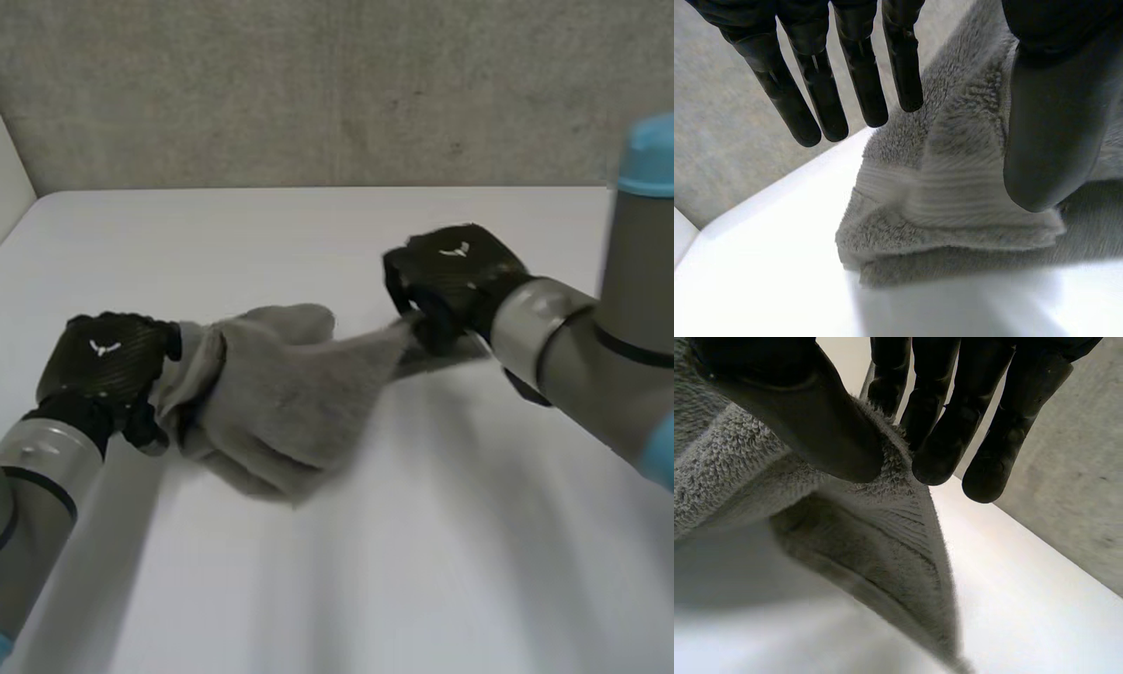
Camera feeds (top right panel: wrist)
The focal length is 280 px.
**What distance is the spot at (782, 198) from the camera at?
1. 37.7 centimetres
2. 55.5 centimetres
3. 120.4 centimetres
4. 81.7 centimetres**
2

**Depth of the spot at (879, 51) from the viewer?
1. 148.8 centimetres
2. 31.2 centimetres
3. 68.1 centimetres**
3

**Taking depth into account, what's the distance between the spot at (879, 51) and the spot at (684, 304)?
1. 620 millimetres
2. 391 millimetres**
1

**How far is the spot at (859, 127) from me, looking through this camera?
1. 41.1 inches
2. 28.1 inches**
2

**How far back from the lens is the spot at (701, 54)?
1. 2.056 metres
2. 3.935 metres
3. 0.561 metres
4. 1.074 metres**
3

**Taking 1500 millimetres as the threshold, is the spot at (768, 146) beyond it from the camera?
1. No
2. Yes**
1

